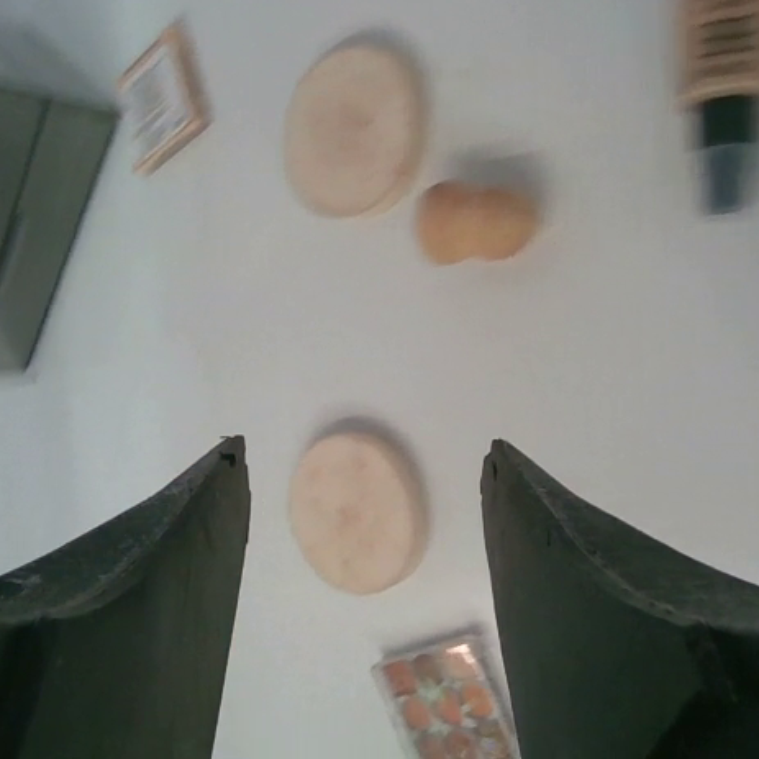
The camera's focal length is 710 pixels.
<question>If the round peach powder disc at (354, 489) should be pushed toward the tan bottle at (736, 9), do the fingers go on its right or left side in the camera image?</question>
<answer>left</answer>
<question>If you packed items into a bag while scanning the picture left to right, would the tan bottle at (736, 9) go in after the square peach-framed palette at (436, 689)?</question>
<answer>yes</answer>
